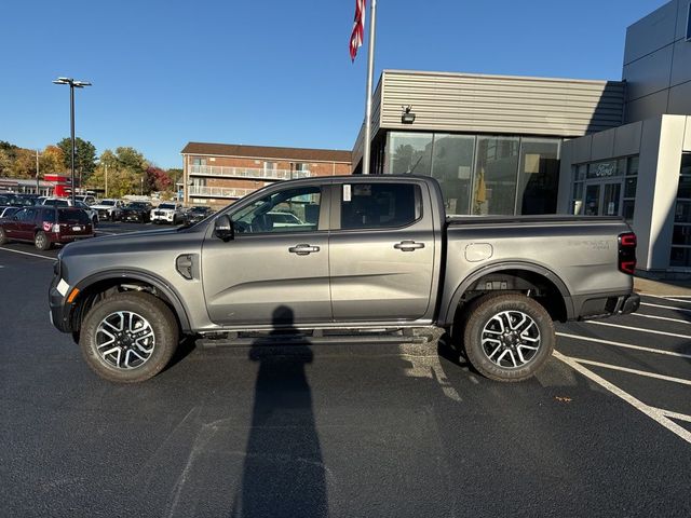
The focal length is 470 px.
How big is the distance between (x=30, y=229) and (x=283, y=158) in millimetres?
49536

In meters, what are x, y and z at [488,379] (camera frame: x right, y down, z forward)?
(1.41, 1.19, 4.67)

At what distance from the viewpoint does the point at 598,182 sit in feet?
44.6

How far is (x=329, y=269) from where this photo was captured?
14.4 ft

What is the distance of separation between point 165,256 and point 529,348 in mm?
3545

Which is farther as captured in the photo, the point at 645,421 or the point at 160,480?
the point at 645,421

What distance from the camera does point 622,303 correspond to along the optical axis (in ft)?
15.0

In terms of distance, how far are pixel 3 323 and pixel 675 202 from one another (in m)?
13.6

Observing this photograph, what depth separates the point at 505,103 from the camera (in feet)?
47.5

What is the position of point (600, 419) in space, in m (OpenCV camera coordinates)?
(2.06, 1.30, 3.82)

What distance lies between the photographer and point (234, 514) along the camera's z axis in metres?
2.62

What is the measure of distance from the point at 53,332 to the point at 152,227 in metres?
27.7

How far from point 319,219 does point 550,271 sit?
7.39 ft

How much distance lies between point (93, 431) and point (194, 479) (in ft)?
3.74

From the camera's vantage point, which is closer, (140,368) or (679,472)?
(679,472)

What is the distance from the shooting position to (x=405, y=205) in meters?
4.61

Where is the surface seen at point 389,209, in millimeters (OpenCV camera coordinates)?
(426, -478, 4598)

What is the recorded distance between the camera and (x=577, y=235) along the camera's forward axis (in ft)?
14.7

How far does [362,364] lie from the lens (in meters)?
5.13

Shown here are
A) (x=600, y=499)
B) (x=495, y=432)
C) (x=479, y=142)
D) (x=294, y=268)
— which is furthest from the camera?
(x=479, y=142)

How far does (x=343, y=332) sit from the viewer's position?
461 centimetres

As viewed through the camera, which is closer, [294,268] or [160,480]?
[160,480]

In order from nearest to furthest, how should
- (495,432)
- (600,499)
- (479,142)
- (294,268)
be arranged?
(600,499) → (495,432) → (294,268) → (479,142)
